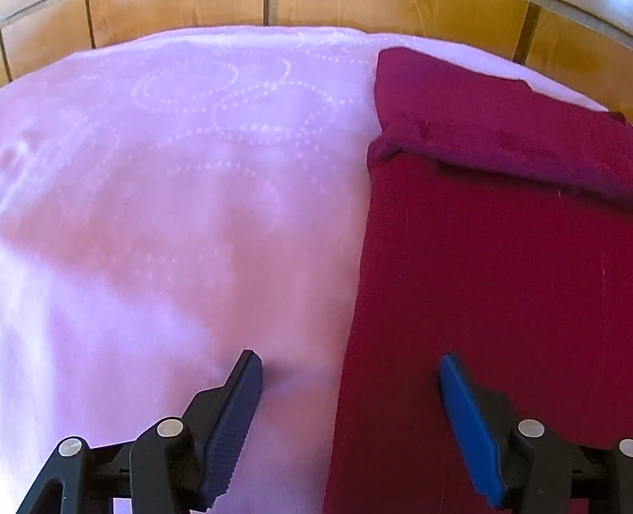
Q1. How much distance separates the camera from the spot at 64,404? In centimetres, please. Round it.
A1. approx. 10 cm

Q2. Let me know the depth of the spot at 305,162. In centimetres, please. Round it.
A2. approx. 22 cm

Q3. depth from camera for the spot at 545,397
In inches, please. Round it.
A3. approx. 4 in

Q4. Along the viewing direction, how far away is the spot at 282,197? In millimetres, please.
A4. approx. 194 mm

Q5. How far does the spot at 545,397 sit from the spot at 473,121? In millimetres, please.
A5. approx. 196 mm

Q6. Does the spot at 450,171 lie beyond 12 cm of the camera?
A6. yes

